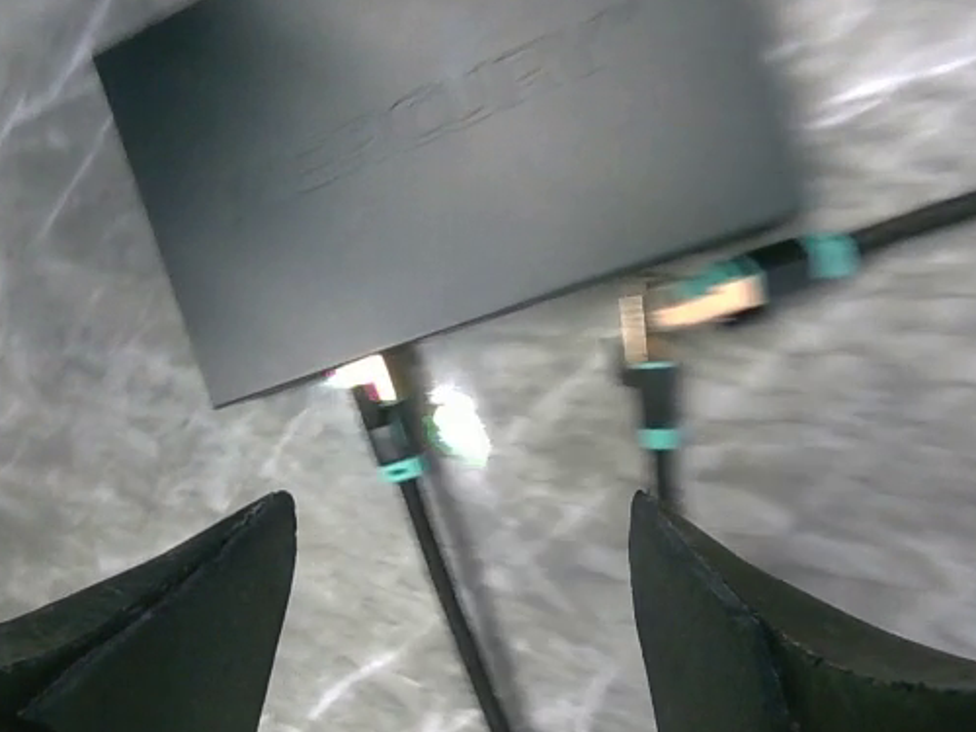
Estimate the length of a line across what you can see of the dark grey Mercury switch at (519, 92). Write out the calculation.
Actual size ≈ 15.6 cm
Endpoints: (149, 214), (754, 15)
Apparent size = √((754 - 149)² + (214 - 15)²) = 637 px
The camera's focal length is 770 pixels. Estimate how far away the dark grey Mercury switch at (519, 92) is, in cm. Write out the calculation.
Depth = focal length × actual size / apparent size = 770 × 15.6 / 637 = 18.9 cm
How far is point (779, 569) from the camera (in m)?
0.20
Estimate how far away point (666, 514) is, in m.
0.13
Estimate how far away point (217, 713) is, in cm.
10.8
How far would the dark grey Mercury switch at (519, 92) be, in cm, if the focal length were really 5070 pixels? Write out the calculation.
Depth = focal length × actual size / apparent size = 5070 × 15.6 / 637 = 124.2 cm
